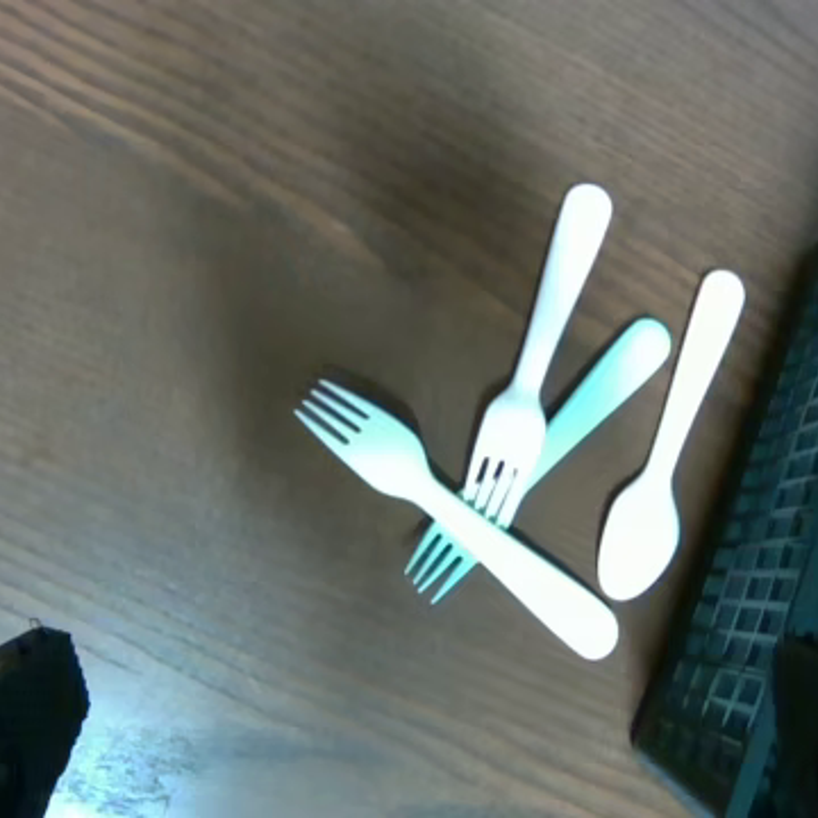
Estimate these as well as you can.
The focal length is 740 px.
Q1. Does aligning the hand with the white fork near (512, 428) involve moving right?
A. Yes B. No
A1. A

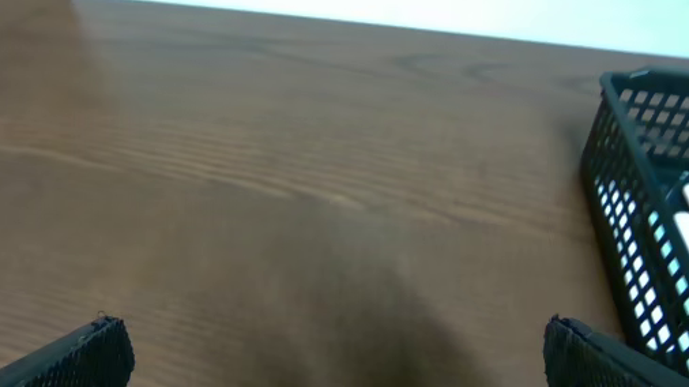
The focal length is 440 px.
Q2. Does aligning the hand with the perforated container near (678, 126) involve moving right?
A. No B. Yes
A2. B

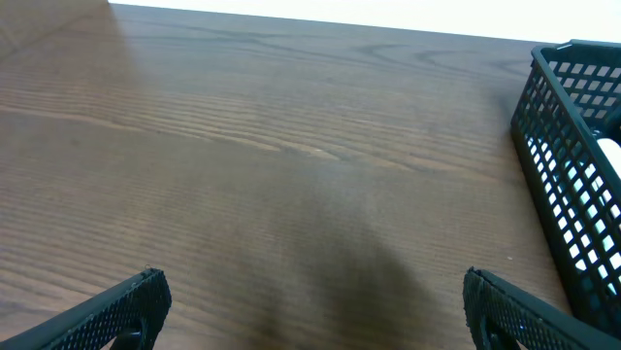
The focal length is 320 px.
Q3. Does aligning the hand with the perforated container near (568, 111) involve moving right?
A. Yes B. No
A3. A

